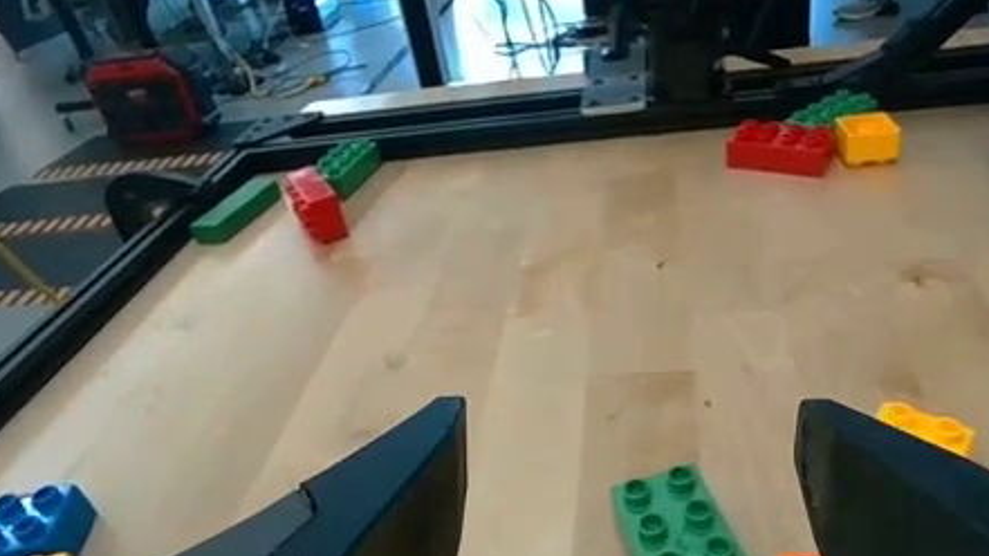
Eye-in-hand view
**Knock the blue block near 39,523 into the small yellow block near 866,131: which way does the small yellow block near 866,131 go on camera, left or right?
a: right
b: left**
a

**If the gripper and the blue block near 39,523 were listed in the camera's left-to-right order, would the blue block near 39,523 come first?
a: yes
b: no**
a

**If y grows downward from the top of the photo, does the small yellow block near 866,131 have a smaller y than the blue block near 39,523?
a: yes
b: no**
a

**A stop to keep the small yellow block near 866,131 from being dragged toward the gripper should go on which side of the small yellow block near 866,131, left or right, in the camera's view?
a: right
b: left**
b

